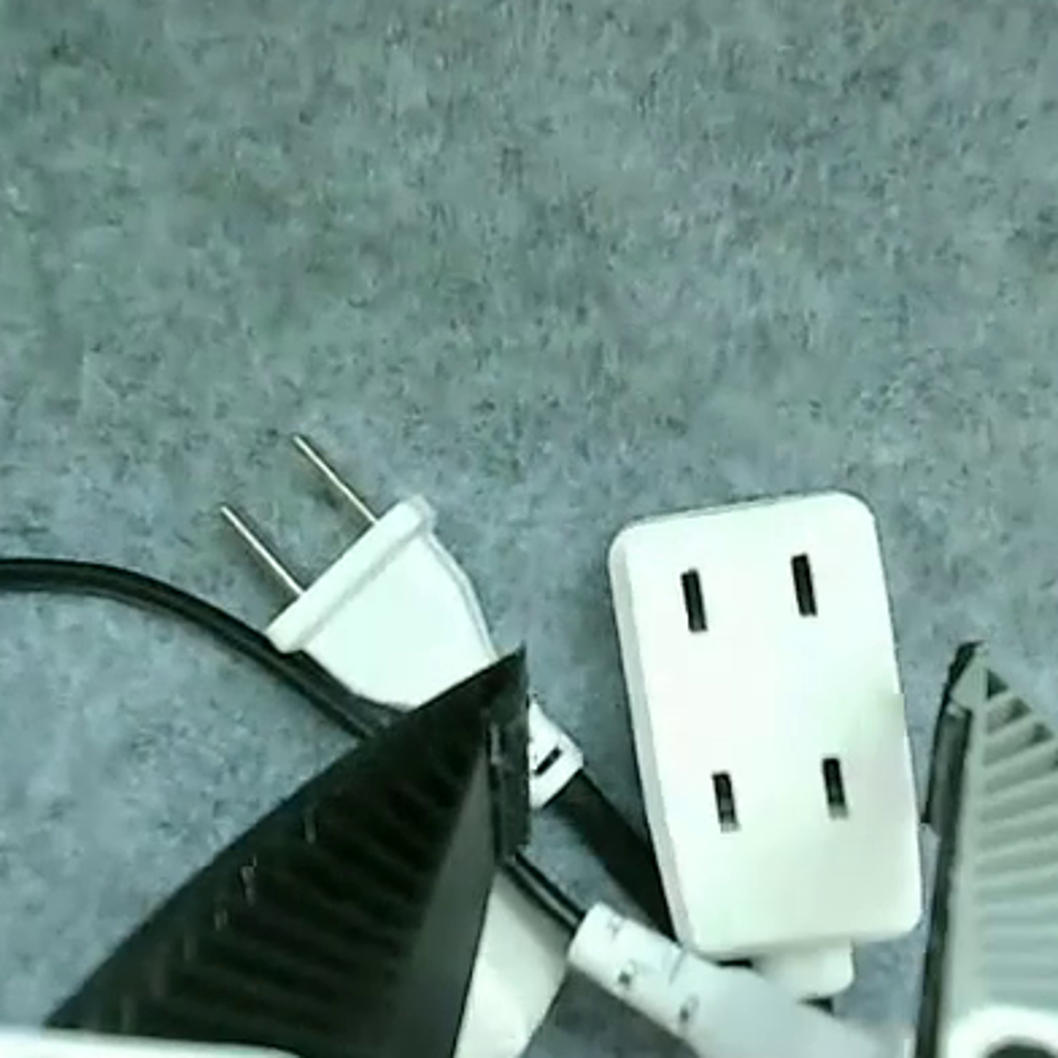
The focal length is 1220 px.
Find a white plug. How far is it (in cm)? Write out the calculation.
Pixel: (754, 603)
Endpoints: (736, 504), (811, 998)
Apparent size = sqrt((811 - 736)^2 + (998 - 504)^2) = 500 px
Actual size ≈ 5.7 cm
Depth = focal length * actual size / apparent size = 1220 * 5.7 / 500 = 13.9 cm
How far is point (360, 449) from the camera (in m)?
0.15
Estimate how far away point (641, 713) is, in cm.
13.4
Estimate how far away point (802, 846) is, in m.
0.13
